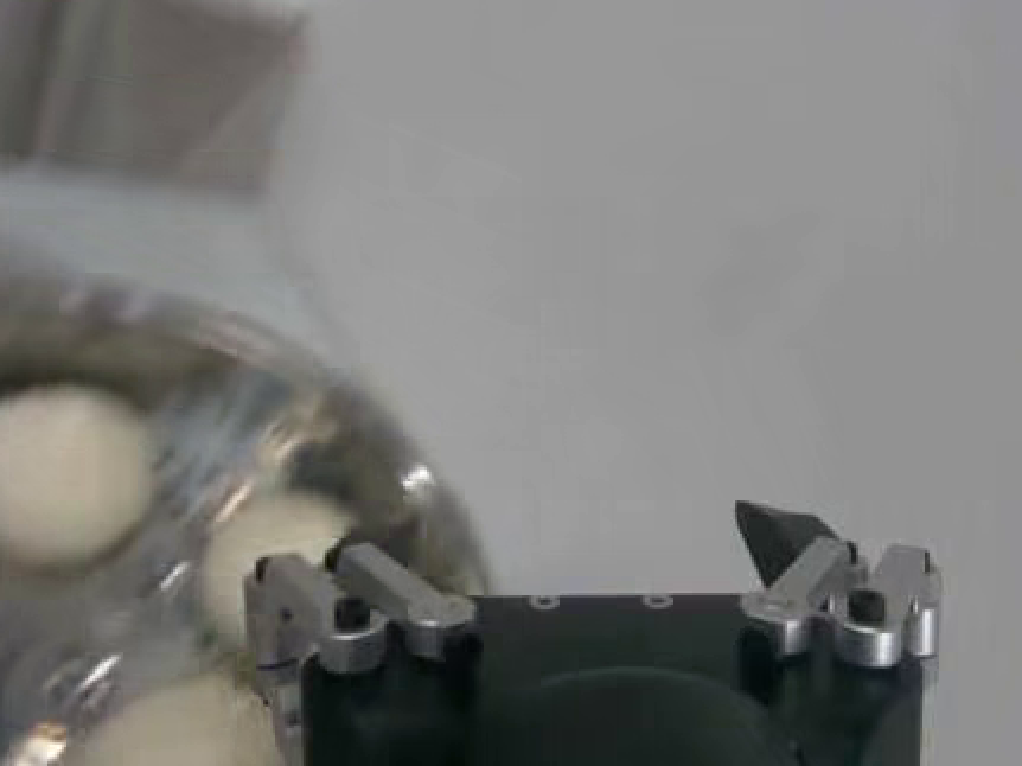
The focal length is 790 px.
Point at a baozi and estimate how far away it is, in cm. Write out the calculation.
Location: (50, 468)
Endpoints: (52, 385), (52, 565)
Size in the image = 565 - 385 = 180 px
Actual size: about 7.7 cm
Depth = focal length * actual size / size in the image = 790 * 7.7 / 180 = 33.8 cm
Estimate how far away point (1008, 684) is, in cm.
37.2
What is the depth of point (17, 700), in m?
0.28
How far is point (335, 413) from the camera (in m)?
0.38
